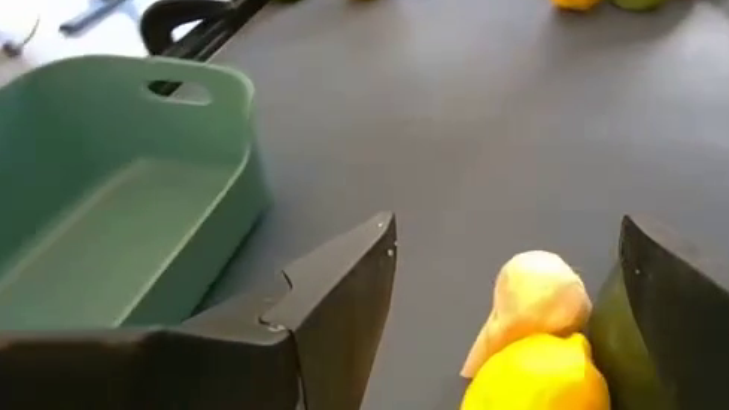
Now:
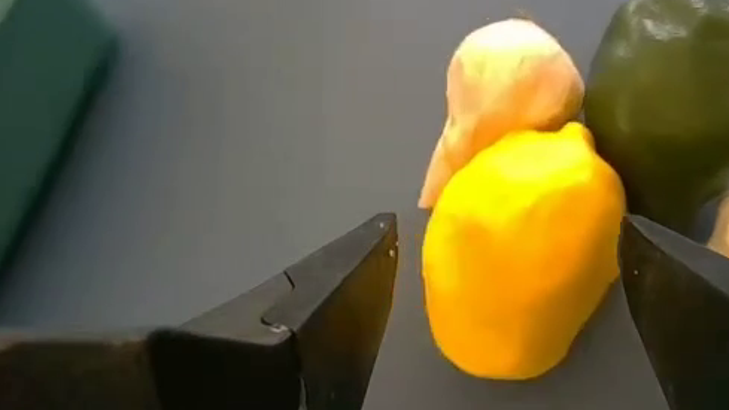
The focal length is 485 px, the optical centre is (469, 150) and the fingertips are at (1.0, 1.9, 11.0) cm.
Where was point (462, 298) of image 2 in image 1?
out of view
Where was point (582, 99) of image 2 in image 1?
[588, 316]
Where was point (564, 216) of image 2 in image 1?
[561, 403]
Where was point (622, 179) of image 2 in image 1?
[606, 381]
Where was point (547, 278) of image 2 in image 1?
out of view
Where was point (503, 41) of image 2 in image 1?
[538, 267]
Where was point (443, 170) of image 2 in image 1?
[483, 351]
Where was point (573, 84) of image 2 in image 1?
[583, 305]
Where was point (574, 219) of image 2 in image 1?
[568, 405]
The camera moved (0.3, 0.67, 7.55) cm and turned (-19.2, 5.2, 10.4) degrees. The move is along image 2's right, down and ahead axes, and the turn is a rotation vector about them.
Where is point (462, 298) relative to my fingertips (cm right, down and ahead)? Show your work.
Match in image 1: out of view, so can't triangulate
Estimated depth ≈ 11.2 cm
Right of the camera = (x - centre x) · depth / focal length = (462 - 469) · 11.2 / 485 = -0.2 cm
Down from the camera = (y - centre y) · depth / focal length = (298 - 150) · 11.2 / 485 = 3.4 cm
From the fingertips = (right, down, depth) - fingertips = (-0.2, 3.4, 11.2) - (1.0, 1.9, 11.0) = (-1.2, 1.5, 0.2) cm
Between the fingers? maybe
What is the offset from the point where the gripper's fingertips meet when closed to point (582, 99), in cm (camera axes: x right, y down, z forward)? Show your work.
Match in image 1: (588, 316)
Lens distortion: small
With the camera's turn undone = (588, 316) rotated by (19.2, -5.2, -10.4) degrees = (549, 128)
Shift in x = 549 - 582 = -33 px
Pixels from centre = 549 - 469 = 80 px
Depth = (focal length · move right - pixels from centre · move ahead) / shift = (485 · 0.3 - 80 · 7.55) / (-33) = (145.5 - 604) / (-33) = -458.5 / (-33) = 13.9 cm
Right of the camera = (x - centre x) · depth / focal length = (582 - 469) · 13.9 / 485 = 3.2 cm
Down from the camera = (y - centre y) · depth / focal length = (99 - 150) · 13.9 / 485 = -1.5 cm
From the fingertips = (right, down, depth) - fingertips = (3.2, -1.5, 13.9) - (1.0, 1.9, 11.0) = (2.2, -3.4, 2.9) cm
Between the fingers? no
